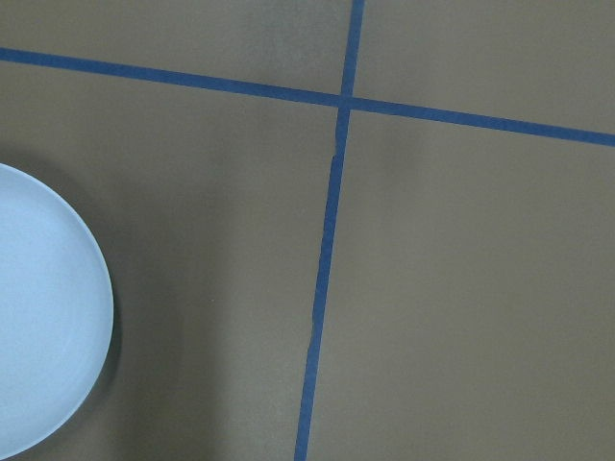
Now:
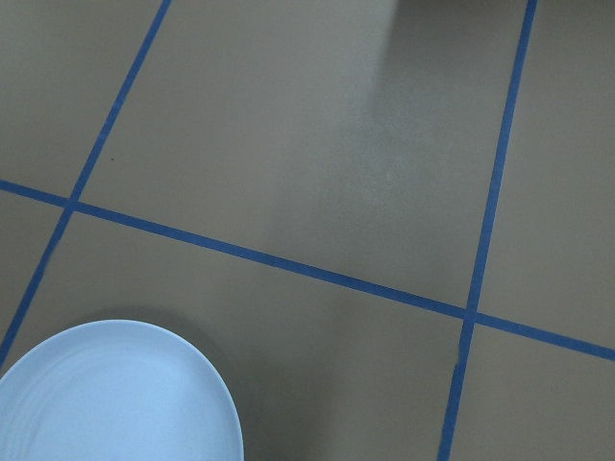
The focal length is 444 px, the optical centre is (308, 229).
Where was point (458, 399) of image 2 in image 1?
[338, 190]
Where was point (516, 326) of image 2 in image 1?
[395, 106]
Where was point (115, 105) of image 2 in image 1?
out of view
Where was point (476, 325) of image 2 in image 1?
[351, 111]
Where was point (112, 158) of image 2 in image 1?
out of view
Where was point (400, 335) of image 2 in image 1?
[271, 134]
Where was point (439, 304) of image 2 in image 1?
[311, 94]
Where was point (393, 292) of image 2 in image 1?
[259, 87]
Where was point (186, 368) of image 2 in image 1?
[33, 202]
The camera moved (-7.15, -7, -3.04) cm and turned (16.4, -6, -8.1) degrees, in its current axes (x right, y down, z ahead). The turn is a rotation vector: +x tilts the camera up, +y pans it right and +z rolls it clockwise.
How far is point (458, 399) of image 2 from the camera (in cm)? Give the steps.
Match in image 1: (338, 190)
Lens distortion: small
Corrected for the turn = (338, 190) rotated by (-16.4, 6, 8.1) degrees = (383, 327)
Shift in x = 383 - 458 = -75 px
Pixels from centre = 383 - 308 = 75 px
Depth = (focal length × move right - pixels from centre × move ahead) / shift = (444 × (-7.15) - 75 × (-3.04)) / (-75) = (-3174.6 - (-228)) / (-75) = -2946.6 / (-75) = 39.3 cm
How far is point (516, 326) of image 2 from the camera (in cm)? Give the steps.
Match in image 1: (395, 106)
Lens distortion: small
Corrected for the turn = (395, 106) rotated by (-16.4, 6, 8.1) degrees = (448, 251)
Shift in y = 251 - 326 = -75 px
Pixels from centre = 251 - 229 = 22 px
Depth = (focal length × move down - pixels from centre × move ahead) / shift = (444 × (-7) - 22 × (-3.04)) / (-75) = (-3108 - (-66.88)) / (-75) = -3041.12 / (-75) = 40.5 cm
